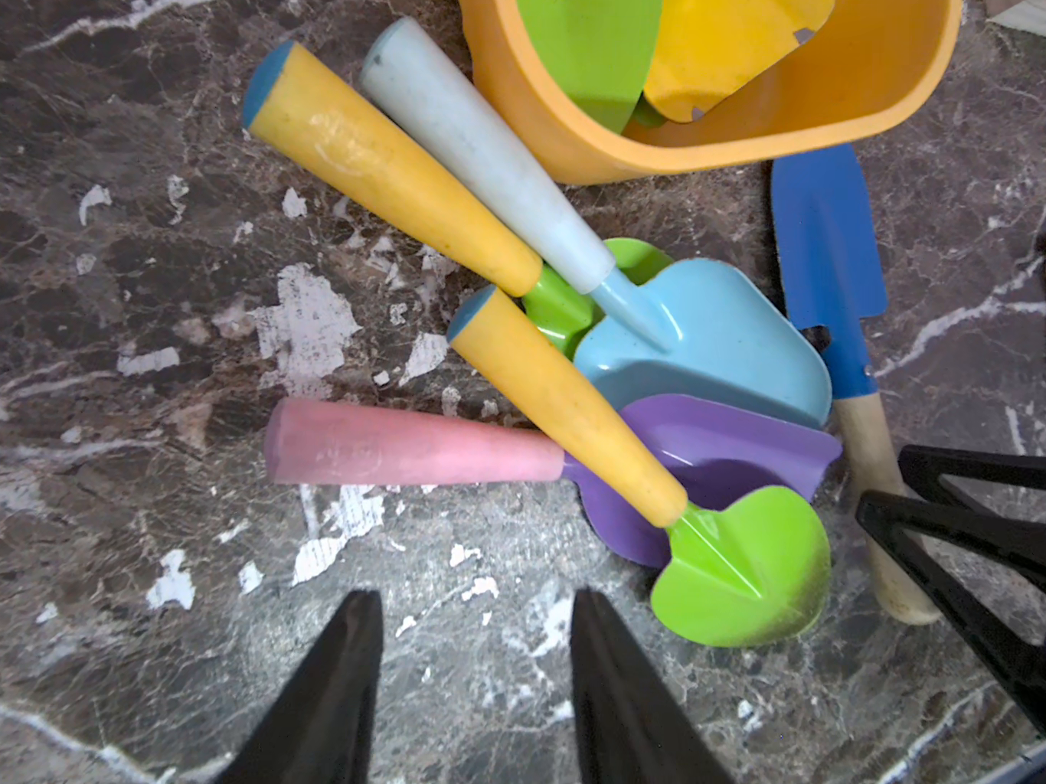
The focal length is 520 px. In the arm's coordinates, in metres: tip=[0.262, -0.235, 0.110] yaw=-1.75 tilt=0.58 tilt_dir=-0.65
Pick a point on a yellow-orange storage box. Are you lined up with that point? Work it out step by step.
Yellow-orange storage box: pixel (887, 28)
Where the gripper would land: (399, 483)
Offset right in the picture ≈ 0.162 m
Offset up in the picture ≈ 0.152 m
Picture right, in the arm's axes = (cos(yaw), sin(yaw)) = (cos(-1.75), sin(-1.75)) = (-0.178, -0.984)
Picture up, in the arm's axes = (-sin(yaw), cos(yaw)) = (0.984, -0.178)
Move = offset right · picture right + offset up · picture up = 0.162 · (-0.178, -0.984) + 0.152 · (0.984, -0.178) = (0.121, -0.186) m
New position = tip + move = (0.262, -0.235) + (0.121, -0.186) = (0.383, -0.421) m
Distance to move = √(0.121² + (-0.186)²) = 0.222 m
Lined up (within 0.02 m)? 0.222 ≥ 0.02, so no
